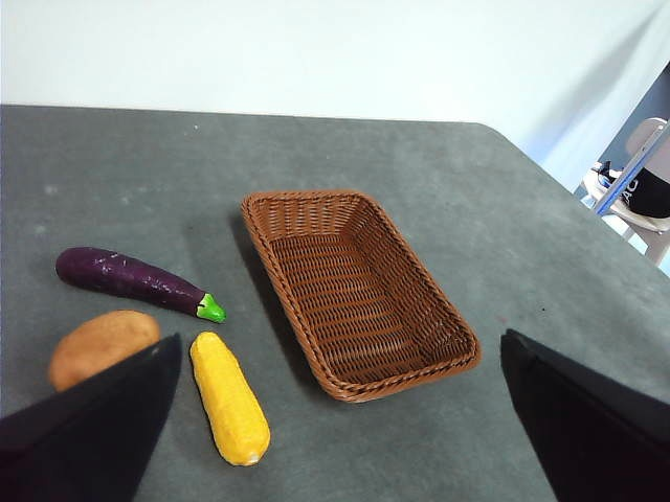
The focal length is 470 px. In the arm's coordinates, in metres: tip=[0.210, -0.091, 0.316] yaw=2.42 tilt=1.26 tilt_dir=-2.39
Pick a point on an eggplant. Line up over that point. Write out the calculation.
Eggplant: at (132, 278)
Where the gripper would land: below the picture
Error right in the picture ≈ -0.138 m
Error up in the picture ≈ 0.265 m
Picture right, in the arm's axes = (cos(yaw), sin(yaw)) = (cos(2.42), sin(2.42)) = (-0.751, 0.661)
Picture up, in the arm's axes = (-sin(yaw), cos(yaw)) = (-0.661, -0.751)
Move = error right × picture right + error up × picture up = -0.138 × (-0.751, 0.661) + 0.265 × (-0.661, -0.751) = (-0.072, -0.290) m
New position = tip + move = (0.210, -0.091) + (-0.072, -0.290) = (0.138, -0.381) m
Distance to move = √((-0.072)² + (-0.290)²) = 0.299 m
Already lined up (within 0.02 m)? 0.299 ≥ 0.02, so no
